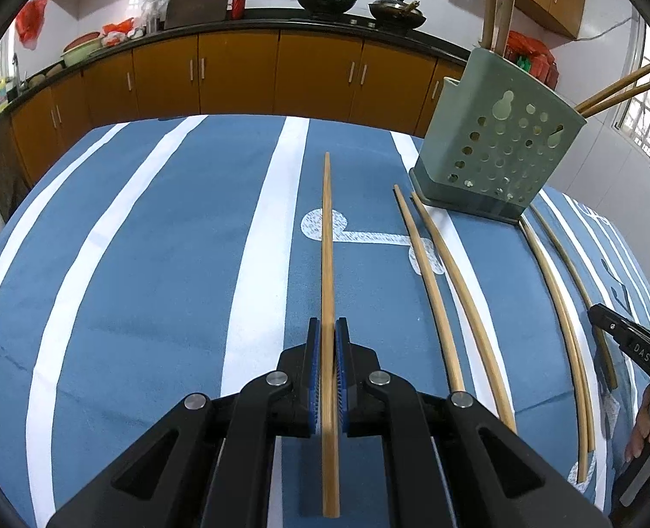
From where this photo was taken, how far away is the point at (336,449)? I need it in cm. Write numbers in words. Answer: nine centimetres
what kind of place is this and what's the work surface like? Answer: It's a kitchen, with a table covered in a blue and white striped cloth.
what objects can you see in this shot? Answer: Several wooden chopsticks, a green perforated holder, black gripper jaws, and cabinets with pans and red plastic bags on the counter behind.
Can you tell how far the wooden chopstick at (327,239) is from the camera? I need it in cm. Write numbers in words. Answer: sixteen centimetres
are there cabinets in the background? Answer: Yes, brown ones under the counter.
